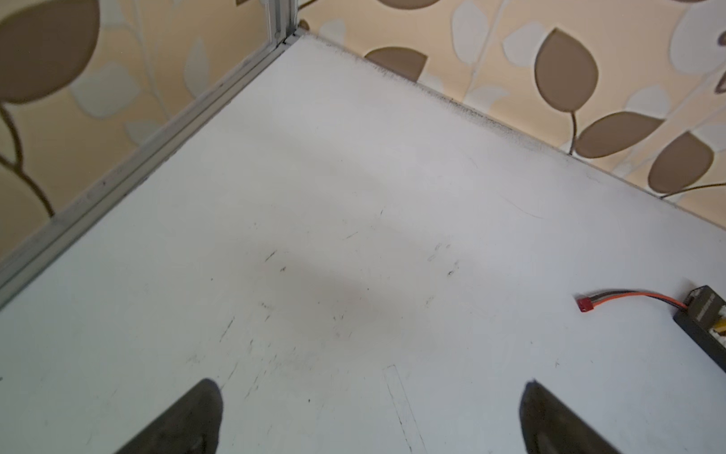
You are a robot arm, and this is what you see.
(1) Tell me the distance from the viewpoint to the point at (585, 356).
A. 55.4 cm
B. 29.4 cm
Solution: B
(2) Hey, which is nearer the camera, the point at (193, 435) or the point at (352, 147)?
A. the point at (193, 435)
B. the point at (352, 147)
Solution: A
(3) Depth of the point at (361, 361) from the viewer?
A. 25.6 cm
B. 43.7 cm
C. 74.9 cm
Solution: A
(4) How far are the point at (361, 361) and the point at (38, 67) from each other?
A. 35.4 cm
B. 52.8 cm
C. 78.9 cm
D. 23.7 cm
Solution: A
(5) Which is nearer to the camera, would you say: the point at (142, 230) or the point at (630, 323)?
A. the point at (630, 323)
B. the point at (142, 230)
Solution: B
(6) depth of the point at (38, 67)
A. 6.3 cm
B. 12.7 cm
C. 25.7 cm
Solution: C
